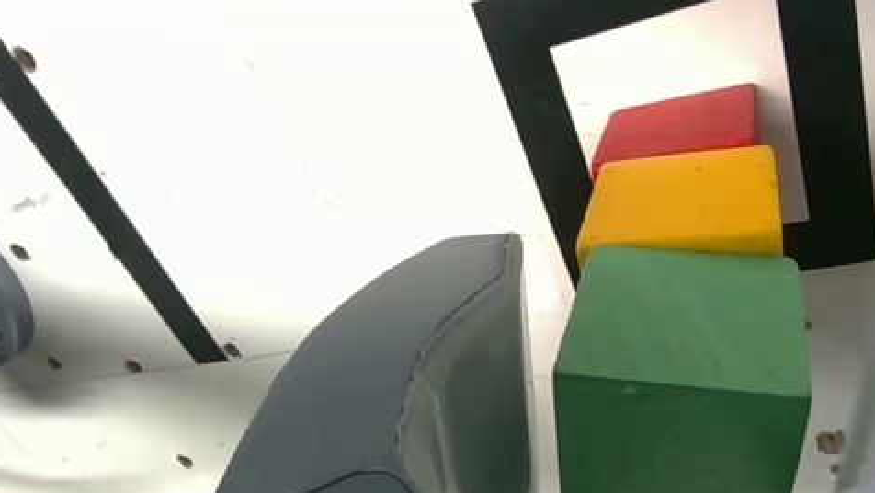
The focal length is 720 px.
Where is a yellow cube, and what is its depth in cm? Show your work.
Location: (704, 201)
Endpoints: (588, 211), (778, 199)
Size in the image = √((778 - 588)² + (211 - 199)²) = 190 px
Actual size ≈ 3.8 cm
Depth = focal length × actual size / size in the image = 720 × 3.8 / 190 = 14.4 cm
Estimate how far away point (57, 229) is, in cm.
30.2
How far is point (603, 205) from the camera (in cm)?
15.4
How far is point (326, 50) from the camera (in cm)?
22.3
